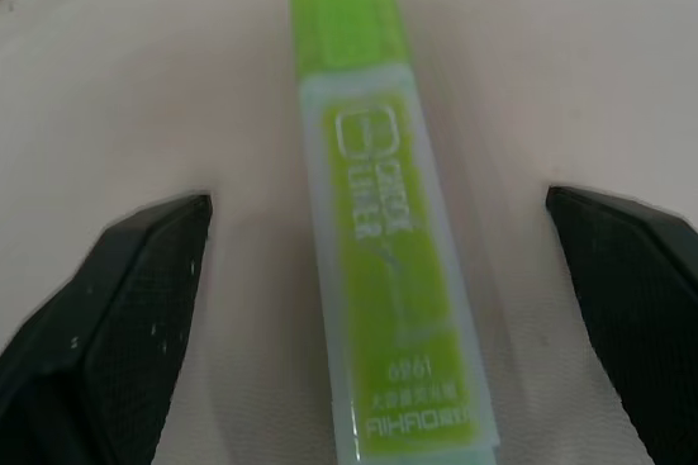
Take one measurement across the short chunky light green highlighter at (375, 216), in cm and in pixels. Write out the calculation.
Real size ≈ 2.2 cm
Endpoints: (313, 223), (445, 209)
Size in pixels = √((445 - 313)² + (223 - 209)²) = 133 px
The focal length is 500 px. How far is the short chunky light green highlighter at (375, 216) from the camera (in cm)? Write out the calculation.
Depth = focal length · real size / size in pixels = 500 · 2.2 / 133 = 8.3 cm
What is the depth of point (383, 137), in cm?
8.9
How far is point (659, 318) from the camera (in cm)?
6.6
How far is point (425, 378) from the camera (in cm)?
7.3
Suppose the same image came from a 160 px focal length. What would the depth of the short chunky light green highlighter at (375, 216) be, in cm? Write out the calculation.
Depth = focal length · real size / size in pixels = 160 · 2.2 / 133 = 2.6 cm
